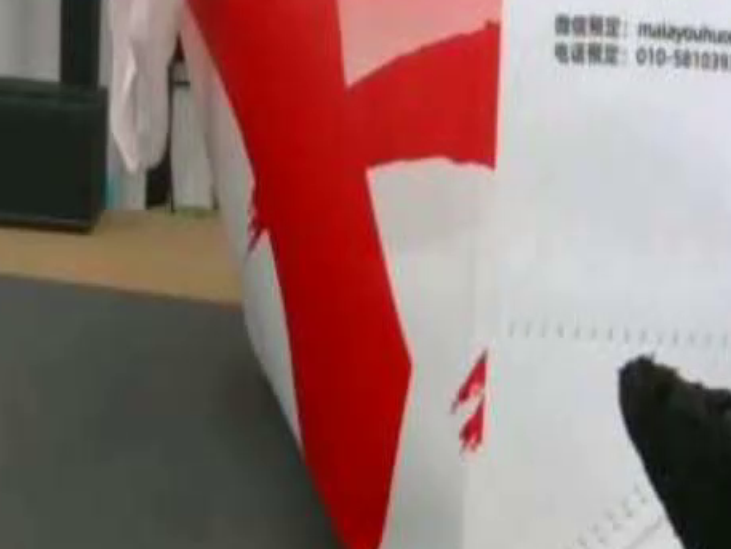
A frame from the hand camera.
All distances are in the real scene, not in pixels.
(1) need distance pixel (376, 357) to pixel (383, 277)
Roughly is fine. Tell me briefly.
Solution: Roughly 20 mm.
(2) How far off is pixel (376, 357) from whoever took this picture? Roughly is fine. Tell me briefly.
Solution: Close to 257 mm.
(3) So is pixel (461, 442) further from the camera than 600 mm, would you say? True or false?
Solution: False.
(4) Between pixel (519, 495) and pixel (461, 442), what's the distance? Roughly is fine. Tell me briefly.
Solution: Just about 24 mm.
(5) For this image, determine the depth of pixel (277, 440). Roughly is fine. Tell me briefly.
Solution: Estimated at 447 mm.
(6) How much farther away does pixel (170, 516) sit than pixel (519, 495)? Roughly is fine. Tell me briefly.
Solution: Just about 110 mm.
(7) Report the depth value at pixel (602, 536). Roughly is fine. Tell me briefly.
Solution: Roughly 268 mm.
